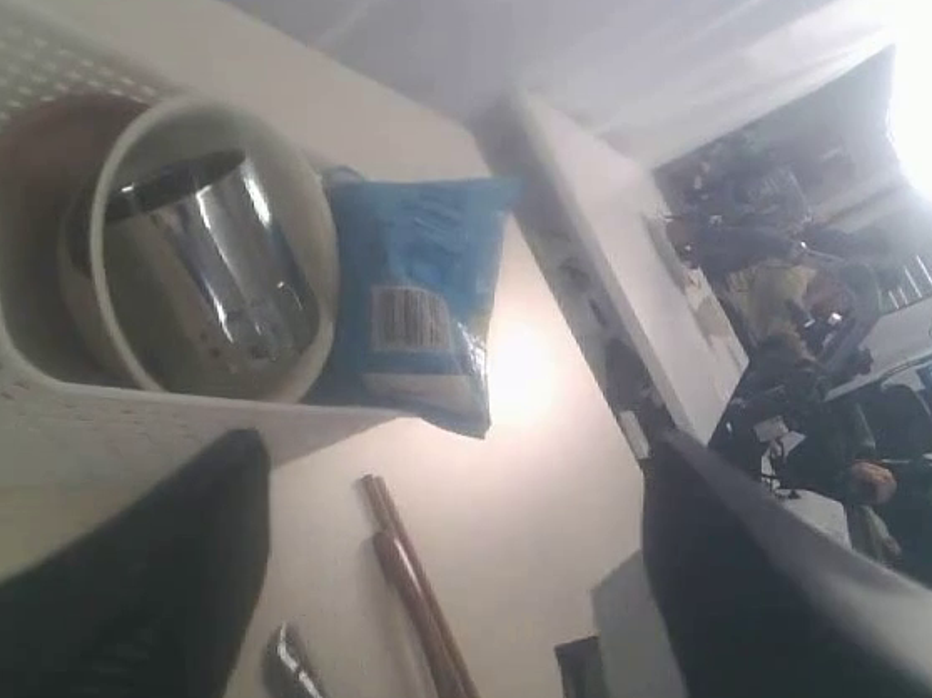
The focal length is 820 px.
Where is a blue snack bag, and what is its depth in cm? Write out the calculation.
Position in the image: (418, 242)
Opposite edges: (396, 408), (423, 182)
Size in pixels = √((423 − 396)² + (408 − 182)²) = 228 px
Real size ≈ 9.8 cm
Distance from the camera = focal length × real size / size in pixels = 820 × 9.8 / 228 = 35.2 cm
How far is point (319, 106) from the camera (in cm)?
70.2
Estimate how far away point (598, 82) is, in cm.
167.9
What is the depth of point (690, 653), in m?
0.103
